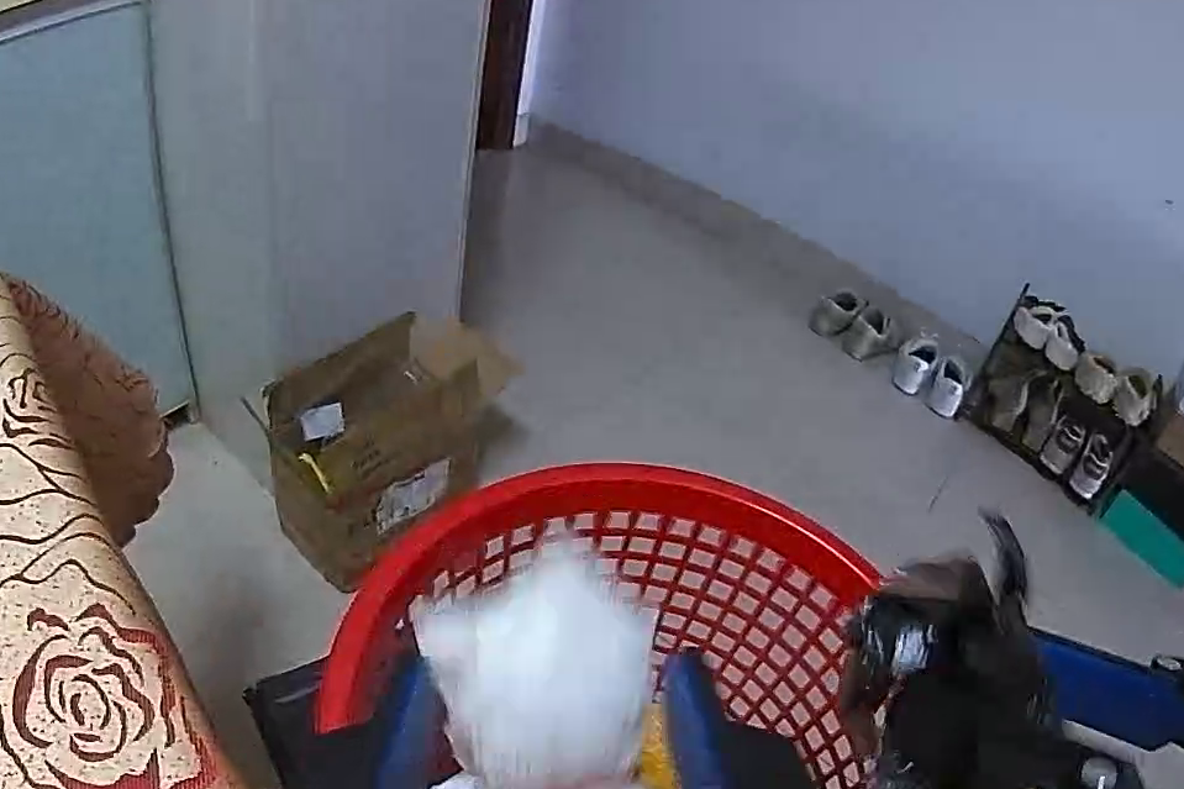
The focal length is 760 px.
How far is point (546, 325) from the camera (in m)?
1.514
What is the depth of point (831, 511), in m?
1.256
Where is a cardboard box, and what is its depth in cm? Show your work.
Location: (416, 388)
Edges: (279, 514), (485, 341)
Span in the image = sqrt((485 - 279)^2 + (514 - 341)^2) = 269 px
True span ≈ 36.8 cm
Depth = focal length * true span / span in the image = 760 * 36.8 / 269 = 104.0 cm
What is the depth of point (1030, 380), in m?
1.369
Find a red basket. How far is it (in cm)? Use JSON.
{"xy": [745, 583], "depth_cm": 29.2}
